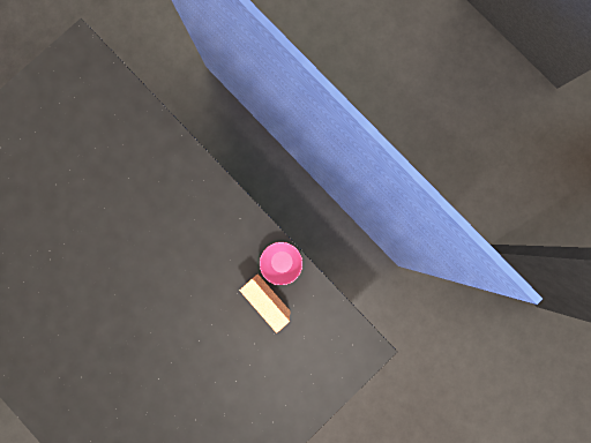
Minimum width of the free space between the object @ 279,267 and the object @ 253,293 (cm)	2 cm
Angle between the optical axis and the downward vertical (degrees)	3 degrees
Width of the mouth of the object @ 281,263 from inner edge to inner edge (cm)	13 cm
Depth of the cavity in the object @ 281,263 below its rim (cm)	6 cm
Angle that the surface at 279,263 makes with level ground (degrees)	0 degrees
